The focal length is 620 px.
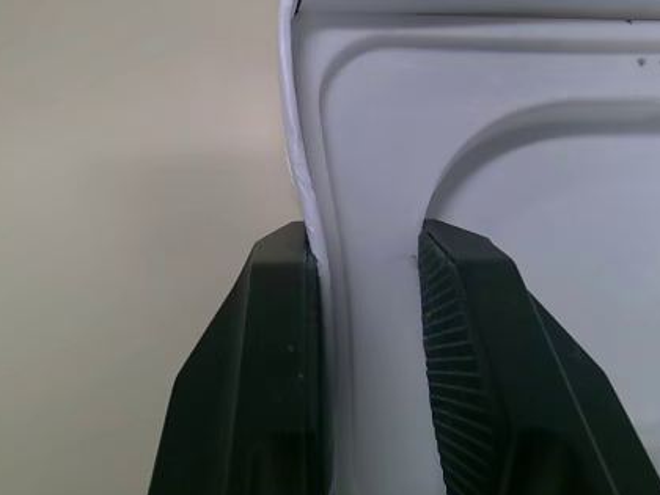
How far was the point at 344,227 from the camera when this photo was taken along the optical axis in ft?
0.31

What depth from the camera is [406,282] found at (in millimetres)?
96

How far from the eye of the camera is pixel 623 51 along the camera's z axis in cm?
11.4

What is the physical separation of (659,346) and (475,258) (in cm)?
4.9

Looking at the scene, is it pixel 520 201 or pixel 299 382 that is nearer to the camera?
pixel 299 382

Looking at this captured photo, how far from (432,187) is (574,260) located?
2.9 centimetres

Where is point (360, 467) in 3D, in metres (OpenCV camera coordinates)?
(0.004, 0.030, 0.088)

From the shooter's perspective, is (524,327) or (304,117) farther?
(304,117)

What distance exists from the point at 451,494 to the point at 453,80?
66 millimetres

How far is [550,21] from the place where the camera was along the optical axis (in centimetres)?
11.2

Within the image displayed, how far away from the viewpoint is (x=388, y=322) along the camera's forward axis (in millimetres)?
94

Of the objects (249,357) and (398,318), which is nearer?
(249,357)

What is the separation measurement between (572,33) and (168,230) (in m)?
0.08

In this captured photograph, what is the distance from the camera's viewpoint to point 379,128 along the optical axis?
3.97 inches

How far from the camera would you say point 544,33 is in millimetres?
111

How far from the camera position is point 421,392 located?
9.3 centimetres

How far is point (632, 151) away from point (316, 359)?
8.0cm

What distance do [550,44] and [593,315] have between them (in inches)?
1.92

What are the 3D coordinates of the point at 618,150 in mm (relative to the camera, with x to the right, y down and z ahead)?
(53, -18, 113)

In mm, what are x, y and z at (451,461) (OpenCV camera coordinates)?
(14, 25, 76)

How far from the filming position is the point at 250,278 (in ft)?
0.25
